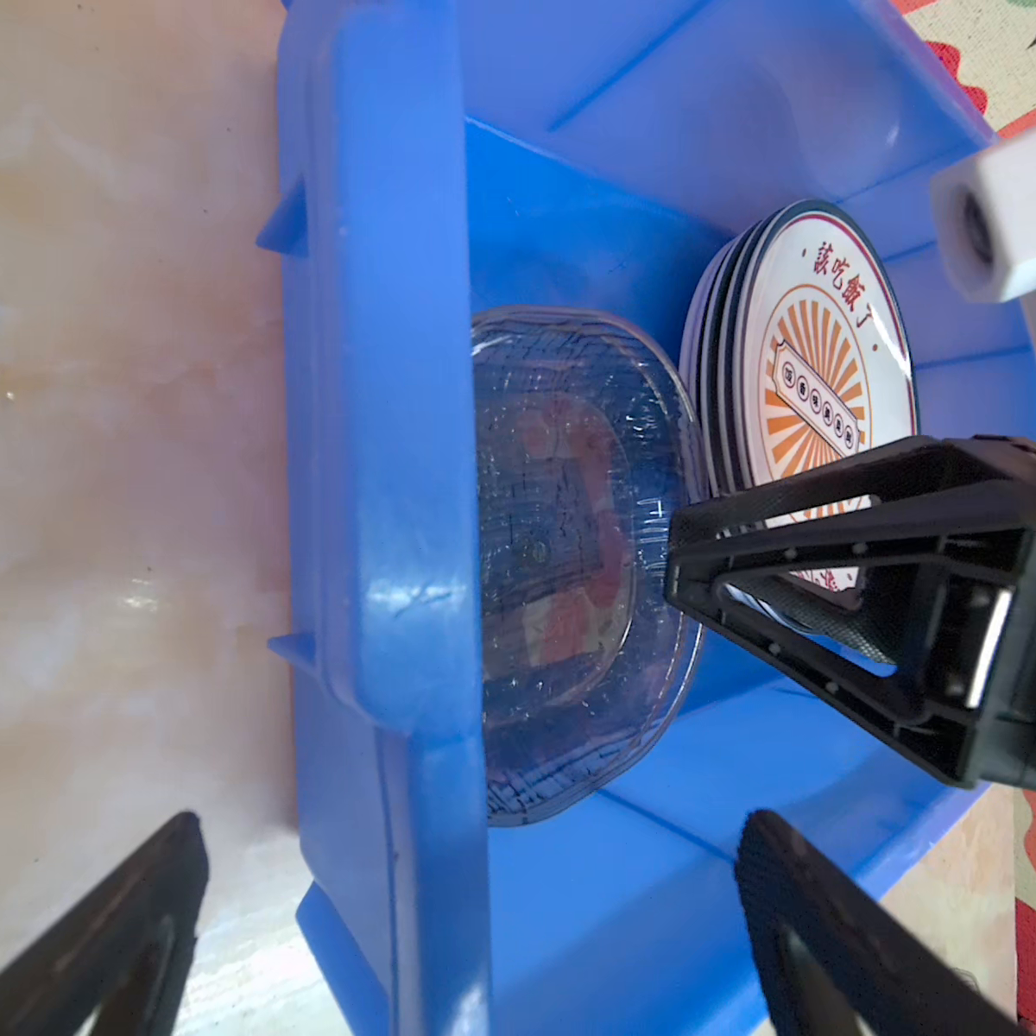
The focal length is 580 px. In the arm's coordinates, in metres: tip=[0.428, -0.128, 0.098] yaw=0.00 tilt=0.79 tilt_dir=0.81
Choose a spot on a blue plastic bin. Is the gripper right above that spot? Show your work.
Blue plastic bin: at (530, 153)
Going straight down, the gripper lands at: (302, 723)
Offset right in the picture ≈ 0.080 m
Offset up in the picture ≈ 0.182 m
Picture right, in the arm's axes = (cos(yaw), sin(yaw)) = (cos(0.00), sin(0.00)) = (1.000, 0.000)
Picture up, in the arm's axes = (-sin(yaw), cos(yaw)) = (0.000, 1.000)
Move = offset right × picture right + offset up × picture up = 0.080 × (1.000, 0.000) + 0.182 × (0.000, 1.000) = (0.080, 0.182) m
Goal = tip + move = (0.428, -0.128) + (0.080, 0.182) = (0.508, 0.054) m
Length of the move = √(0.080² + 0.182²) = 0.199 m
Lined up (within 0.02 m)? 0.199 ≥ 0.02, so no
